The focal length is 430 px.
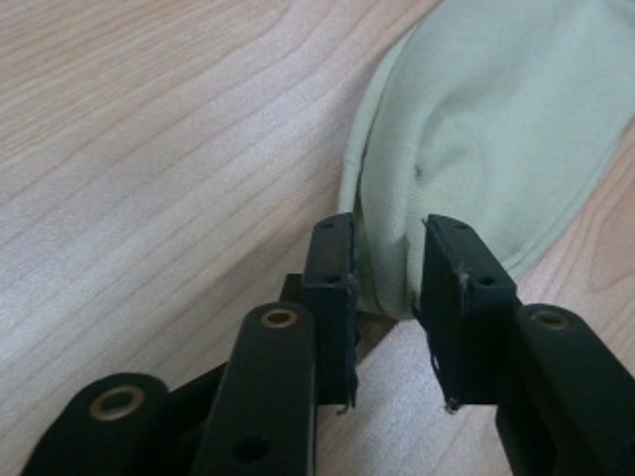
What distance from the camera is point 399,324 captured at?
11.5cm

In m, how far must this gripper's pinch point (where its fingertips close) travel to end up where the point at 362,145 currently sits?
0.033

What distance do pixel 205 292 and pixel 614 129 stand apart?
13.4cm

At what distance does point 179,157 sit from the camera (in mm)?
117

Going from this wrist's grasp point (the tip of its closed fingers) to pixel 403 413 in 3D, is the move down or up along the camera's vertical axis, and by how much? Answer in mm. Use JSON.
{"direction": "down", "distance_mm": 37}

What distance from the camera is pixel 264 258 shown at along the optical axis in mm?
114

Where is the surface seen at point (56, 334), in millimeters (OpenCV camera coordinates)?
(-59, 22, 101)

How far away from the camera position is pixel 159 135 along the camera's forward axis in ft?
0.387

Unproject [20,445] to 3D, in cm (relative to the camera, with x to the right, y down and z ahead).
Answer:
(-6.2, 4.3, 9.4)

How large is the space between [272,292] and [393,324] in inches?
1.31

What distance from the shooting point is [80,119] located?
0.115 metres

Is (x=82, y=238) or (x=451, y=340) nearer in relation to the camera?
(x=451, y=340)

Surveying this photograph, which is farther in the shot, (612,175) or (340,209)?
(612,175)

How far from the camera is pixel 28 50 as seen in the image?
118 mm

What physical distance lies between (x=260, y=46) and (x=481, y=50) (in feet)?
0.211

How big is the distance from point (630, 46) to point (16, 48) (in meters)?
0.188

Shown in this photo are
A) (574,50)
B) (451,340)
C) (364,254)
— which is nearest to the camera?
(451,340)

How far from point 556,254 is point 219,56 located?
11.8 centimetres

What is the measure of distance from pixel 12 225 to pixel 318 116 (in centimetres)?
8.2

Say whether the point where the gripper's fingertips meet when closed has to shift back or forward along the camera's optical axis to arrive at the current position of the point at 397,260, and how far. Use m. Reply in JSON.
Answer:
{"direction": "back", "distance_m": 0.019}

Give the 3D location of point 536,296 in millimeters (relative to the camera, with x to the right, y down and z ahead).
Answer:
(63, 17, 119)

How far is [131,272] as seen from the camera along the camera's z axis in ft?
0.352

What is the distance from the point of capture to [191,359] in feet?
0.342

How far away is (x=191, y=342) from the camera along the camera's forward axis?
10.5 centimetres

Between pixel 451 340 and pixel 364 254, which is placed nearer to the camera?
pixel 451 340

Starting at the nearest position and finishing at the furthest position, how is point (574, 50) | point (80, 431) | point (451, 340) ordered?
point (80, 431) < point (451, 340) < point (574, 50)

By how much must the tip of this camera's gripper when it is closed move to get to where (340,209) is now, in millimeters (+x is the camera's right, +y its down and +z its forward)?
(-12, -15, 3)
